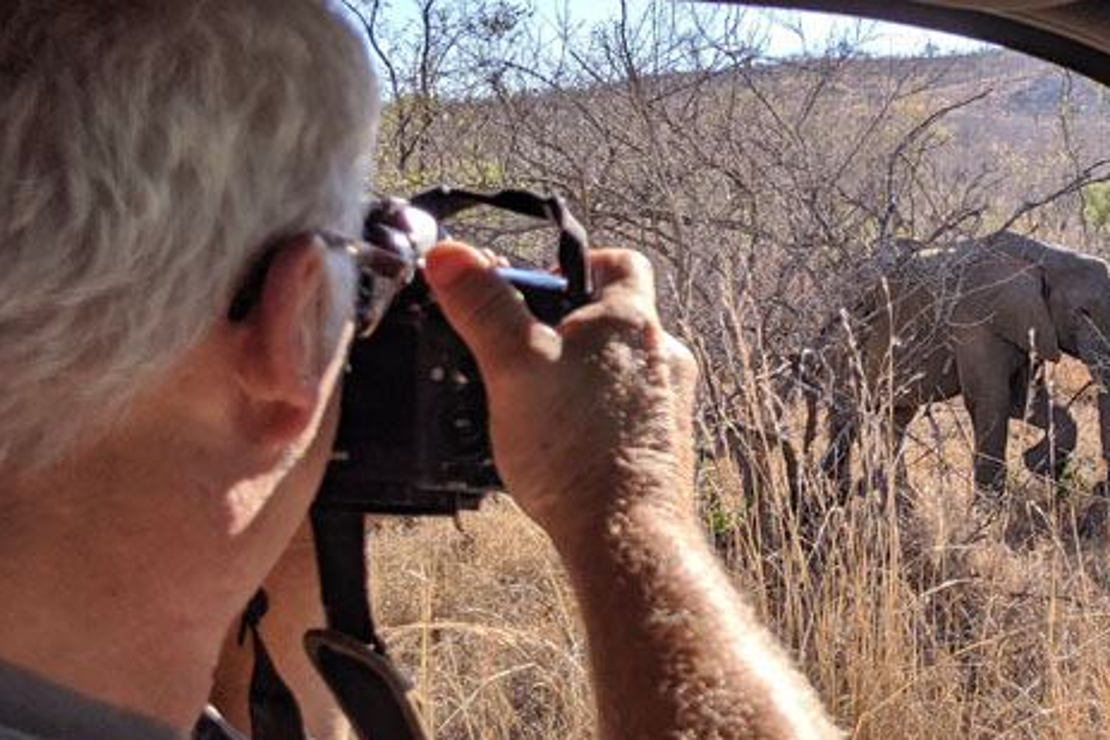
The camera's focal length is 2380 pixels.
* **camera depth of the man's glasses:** 104.5 cm
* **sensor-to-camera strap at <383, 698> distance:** 122.4 cm
